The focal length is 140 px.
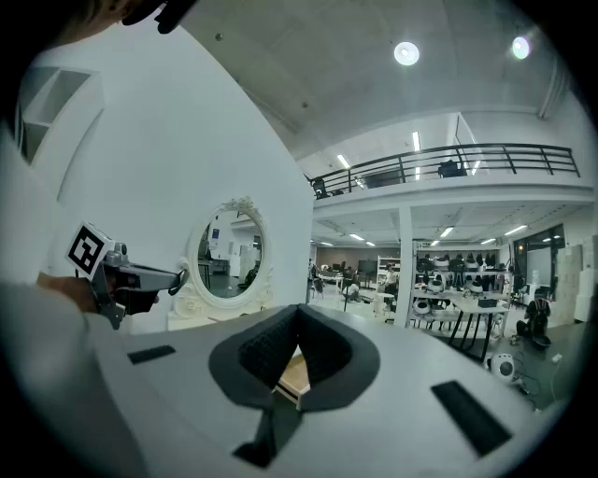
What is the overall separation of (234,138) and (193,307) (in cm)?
109.8

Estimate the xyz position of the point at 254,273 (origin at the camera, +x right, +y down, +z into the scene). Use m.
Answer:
(-0.319, 0.259, 0.974)

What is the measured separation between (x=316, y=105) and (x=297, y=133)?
1.288 metres

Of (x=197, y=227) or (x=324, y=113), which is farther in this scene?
(x=324, y=113)

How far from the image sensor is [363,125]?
3.109 metres

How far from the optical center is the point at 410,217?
2212 millimetres

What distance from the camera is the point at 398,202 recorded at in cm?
238.5

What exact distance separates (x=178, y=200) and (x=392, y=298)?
4.498 m

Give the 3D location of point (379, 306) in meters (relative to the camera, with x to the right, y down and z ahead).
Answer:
(2.487, 2.146, 3.744)

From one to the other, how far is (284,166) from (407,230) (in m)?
2.430

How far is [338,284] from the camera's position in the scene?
21.865 feet

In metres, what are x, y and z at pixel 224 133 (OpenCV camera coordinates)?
(-0.499, -0.702, 0.759)

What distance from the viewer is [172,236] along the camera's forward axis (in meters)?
0.569

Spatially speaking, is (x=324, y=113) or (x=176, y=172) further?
(x=324, y=113)

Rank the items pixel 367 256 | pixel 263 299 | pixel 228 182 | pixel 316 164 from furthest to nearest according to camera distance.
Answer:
pixel 367 256 → pixel 316 164 → pixel 263 299 → pixel 228 182

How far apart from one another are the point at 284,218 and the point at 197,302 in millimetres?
858

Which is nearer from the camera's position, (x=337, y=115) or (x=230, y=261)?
(x=230, y=261)

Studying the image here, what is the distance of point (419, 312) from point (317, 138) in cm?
540.3

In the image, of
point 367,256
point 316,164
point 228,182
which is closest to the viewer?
point 228,182

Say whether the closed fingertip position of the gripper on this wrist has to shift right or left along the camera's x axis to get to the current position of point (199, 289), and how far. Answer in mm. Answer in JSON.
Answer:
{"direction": "left", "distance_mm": 526}

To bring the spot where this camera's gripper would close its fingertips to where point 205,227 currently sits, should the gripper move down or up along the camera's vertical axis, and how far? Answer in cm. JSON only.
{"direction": "up", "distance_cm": 10.6}

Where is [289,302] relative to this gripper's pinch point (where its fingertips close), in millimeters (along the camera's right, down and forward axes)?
(-81, 542, 1096)

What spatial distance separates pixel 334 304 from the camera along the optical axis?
4441mm

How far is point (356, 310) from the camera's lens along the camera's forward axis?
3955mm

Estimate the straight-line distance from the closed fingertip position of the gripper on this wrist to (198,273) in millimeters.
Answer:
775

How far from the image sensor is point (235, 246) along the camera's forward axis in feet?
2.864

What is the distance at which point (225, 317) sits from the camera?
731 millimetres
